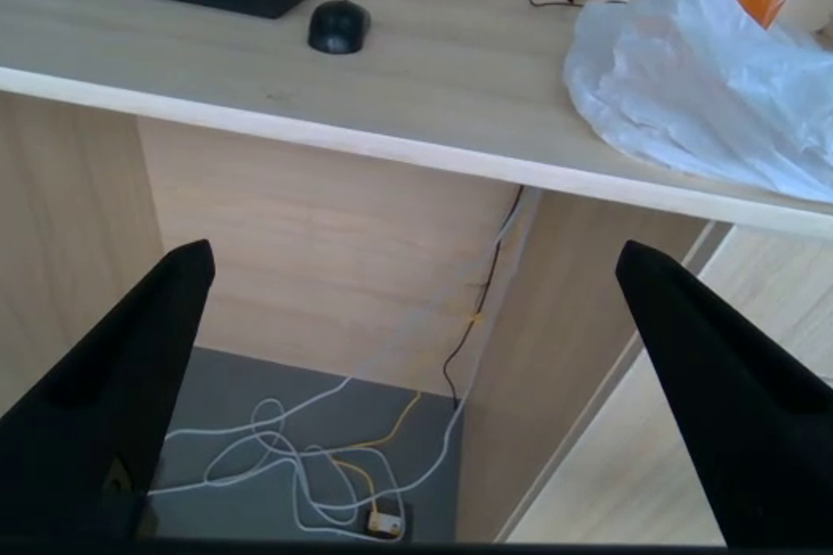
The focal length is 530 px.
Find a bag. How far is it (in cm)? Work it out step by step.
Location: (720, 101)
Edge pixels: (718, 177), (753, 22)
Size in the image = √((753 - 718)² + (177 - 22)²) = 159 px
True size ≈ 9.8 cm
Distance from the camera = focal length × true size / size in the image = 530 × 9.8 / 159 = 32.7 cm
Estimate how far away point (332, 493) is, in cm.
111.5
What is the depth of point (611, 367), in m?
0.52
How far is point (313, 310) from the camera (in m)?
1.17
